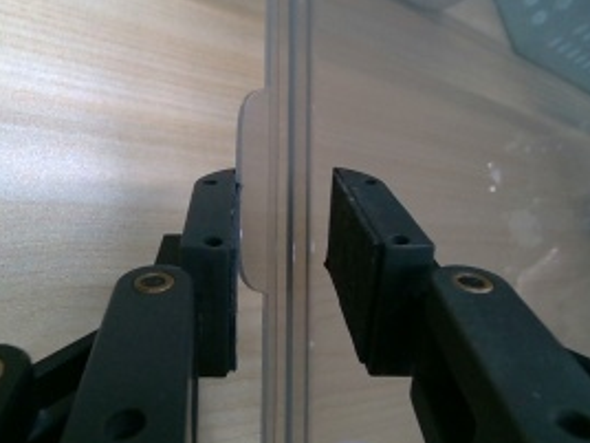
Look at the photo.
Please verify whether the lens is less than 50 mm from the point at (56, 47).
=> No
What's the depth to the point at (287, 362)?
=> About 104 mm
Depth estimate for the point at (139, 210), please.
=> About 121 mm
So which is further, the point at (450, 201) or the point at (155, 309)?
=> The point at (450, 201)
Tell me which of the point at (252, 1) and the point at (370, 285) is more distant from the lens.
=> The point at (252, 1)
Report the point-to-point distance between the point at (450, 201) and the point at (370, 285).
=> About 149 mm
For the log: distance between the point at (56, 47) and the point at (139, 210)?
=> About 48 mm
